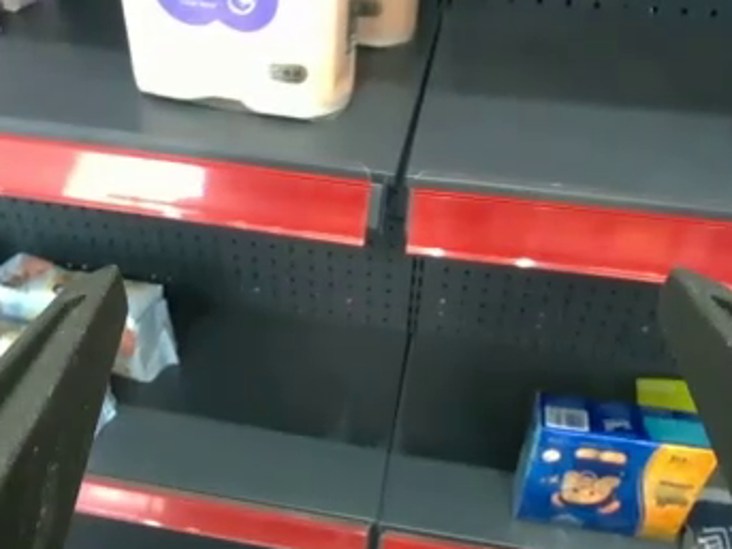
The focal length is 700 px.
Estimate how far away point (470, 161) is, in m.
0.428
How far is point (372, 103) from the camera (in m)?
0.482
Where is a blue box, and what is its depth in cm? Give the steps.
Position in the image: (613, 468)
Endpoints: (522, 455), (709, 479)
Size in the image = √((709 − 522)² + (479 − 455)²) = 189 px
Physical size ≈ 16.2 cm
Depth = focal length × physical size / size in the image = 700 × 16.2 / 189 = 60.0 cm
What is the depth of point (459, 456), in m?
0.732
